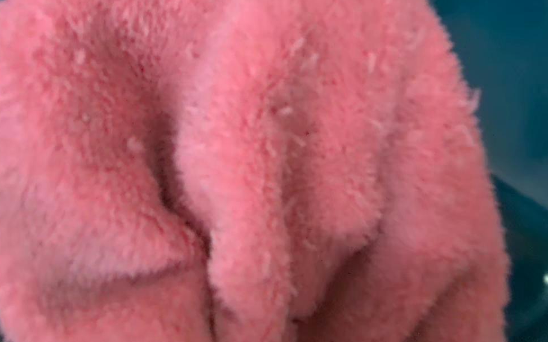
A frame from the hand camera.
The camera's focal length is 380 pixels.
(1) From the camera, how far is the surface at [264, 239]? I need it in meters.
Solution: 0.076 meters.
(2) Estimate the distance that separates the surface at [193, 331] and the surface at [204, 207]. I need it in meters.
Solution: 0.021 meters.
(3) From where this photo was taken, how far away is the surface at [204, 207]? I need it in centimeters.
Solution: 7.6 centimeters.
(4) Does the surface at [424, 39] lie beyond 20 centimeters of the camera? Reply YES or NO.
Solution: NO.
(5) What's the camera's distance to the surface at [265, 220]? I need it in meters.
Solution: 0.076 meters.
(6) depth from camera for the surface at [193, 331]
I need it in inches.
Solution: 2.9 inches.
